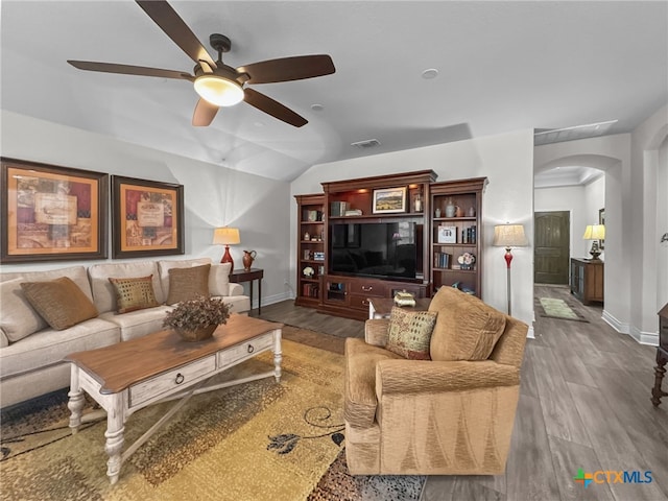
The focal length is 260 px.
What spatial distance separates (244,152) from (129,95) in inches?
63.0

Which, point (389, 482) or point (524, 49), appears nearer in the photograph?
point (389, 482)

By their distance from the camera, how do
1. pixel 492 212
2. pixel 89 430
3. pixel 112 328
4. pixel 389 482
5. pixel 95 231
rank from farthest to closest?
pixel 492 212, pixel 95 231, pixel 112 328, pixel 89 430, pixel 389 482

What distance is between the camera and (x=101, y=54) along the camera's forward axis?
6.93ft

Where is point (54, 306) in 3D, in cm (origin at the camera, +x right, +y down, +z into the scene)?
(-235, 47, 223)

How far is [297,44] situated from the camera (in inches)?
79.4

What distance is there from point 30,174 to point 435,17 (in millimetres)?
3893

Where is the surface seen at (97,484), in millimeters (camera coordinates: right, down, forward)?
(-1213, 1202, 1356)

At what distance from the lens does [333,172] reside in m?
5.05

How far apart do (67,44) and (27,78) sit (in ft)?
2.34

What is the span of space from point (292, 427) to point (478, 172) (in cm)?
389

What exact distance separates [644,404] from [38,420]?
4.46m

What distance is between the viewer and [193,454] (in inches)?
61.1

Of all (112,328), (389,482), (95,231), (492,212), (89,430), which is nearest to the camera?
(389,482)

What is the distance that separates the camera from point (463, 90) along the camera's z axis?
262 cm

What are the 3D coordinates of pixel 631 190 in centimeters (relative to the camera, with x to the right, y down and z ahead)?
(399, -80, 354)

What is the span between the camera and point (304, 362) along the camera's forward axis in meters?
2.68

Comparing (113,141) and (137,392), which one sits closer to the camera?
(137,392)

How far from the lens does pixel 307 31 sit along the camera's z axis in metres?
1.89

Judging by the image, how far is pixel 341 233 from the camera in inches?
181

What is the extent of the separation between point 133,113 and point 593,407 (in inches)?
201

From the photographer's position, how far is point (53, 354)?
200 cm

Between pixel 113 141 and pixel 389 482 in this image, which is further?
pixel 113 141
